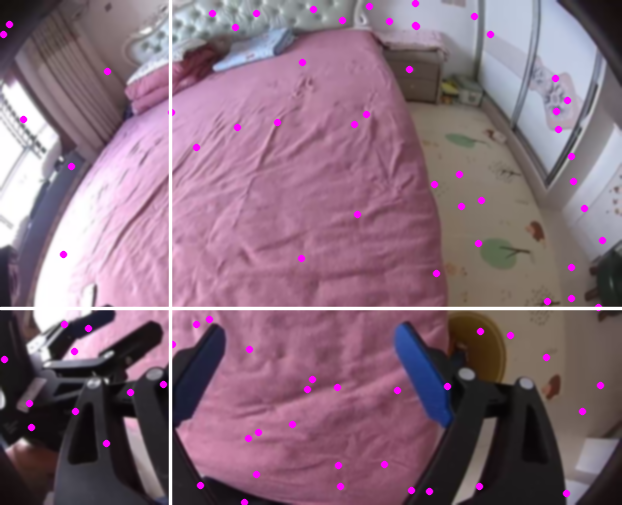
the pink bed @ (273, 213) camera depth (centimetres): 45
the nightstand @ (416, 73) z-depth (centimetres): 109
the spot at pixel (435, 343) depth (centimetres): 30
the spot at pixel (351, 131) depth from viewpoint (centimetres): 50
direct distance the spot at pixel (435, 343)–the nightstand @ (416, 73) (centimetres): 165
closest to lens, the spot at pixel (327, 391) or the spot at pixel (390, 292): spot at pixel (327, 391)
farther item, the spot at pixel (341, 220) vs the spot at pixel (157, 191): spot at pixel (157, 191)
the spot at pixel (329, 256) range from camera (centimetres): 38
